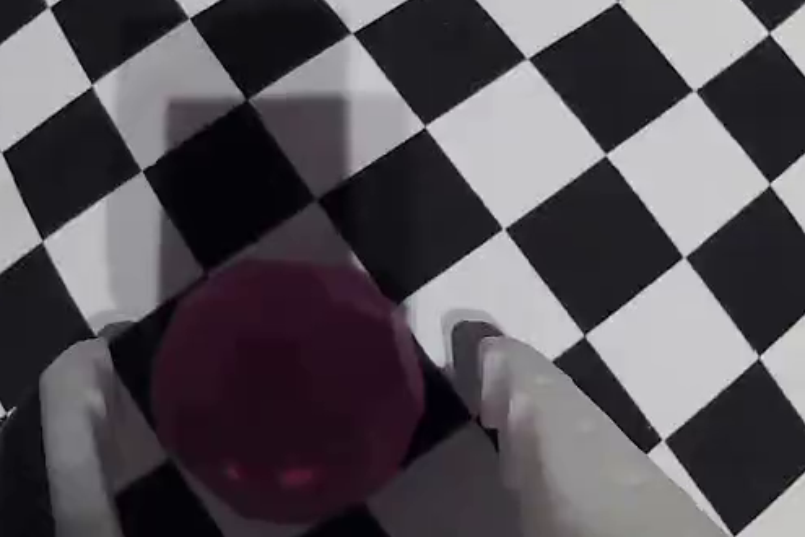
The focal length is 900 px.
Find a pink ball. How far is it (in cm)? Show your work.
Pixel: (285, 391)
Opposite edges: (194, 291), (385, 482)
Size in pixels = sqrt((385 - 194)**2 + (482 - 291)**2) = 270 px
Actual size ~ 3.2 cm
Distance = focal length * actual size / size in pixels = 900 * 3.2 / 270 = 10.7 cm
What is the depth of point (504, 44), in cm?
14.3
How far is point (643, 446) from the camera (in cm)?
12.4
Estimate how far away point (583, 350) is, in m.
0.128
